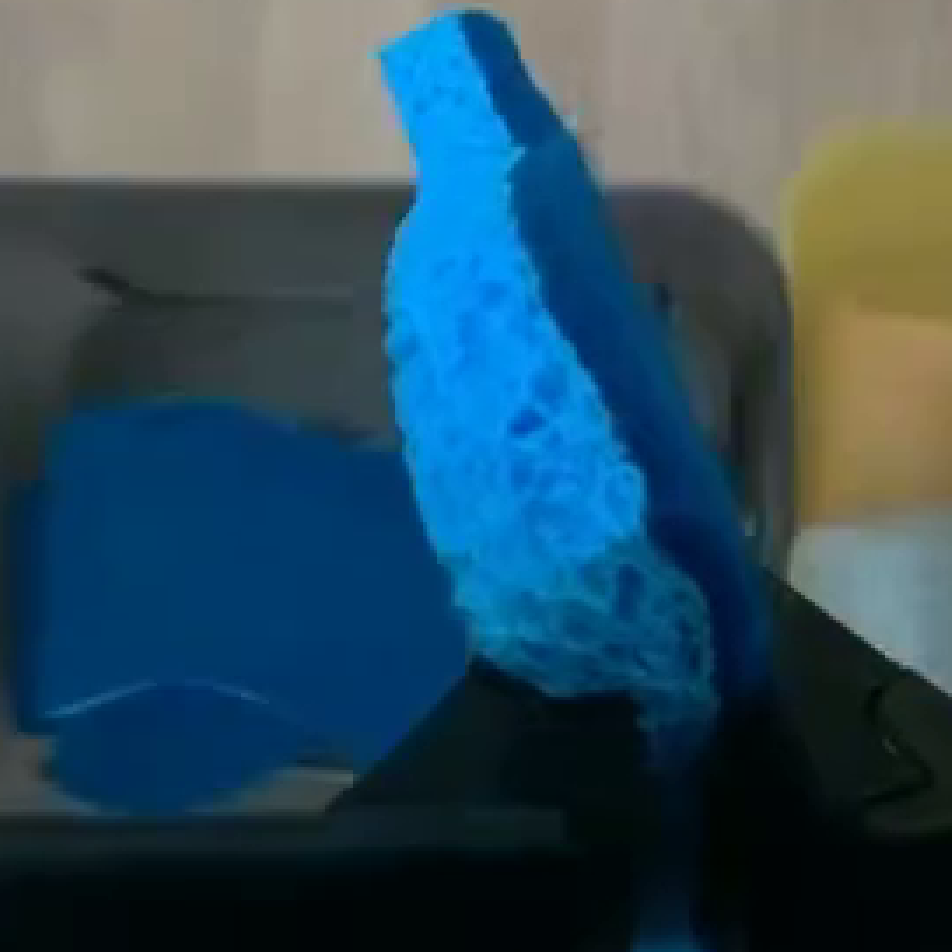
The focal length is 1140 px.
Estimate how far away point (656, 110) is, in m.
0.291
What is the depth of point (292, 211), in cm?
23.3
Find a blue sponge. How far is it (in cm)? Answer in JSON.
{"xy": [572, 488], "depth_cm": 7.7}
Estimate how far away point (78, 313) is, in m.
0.299
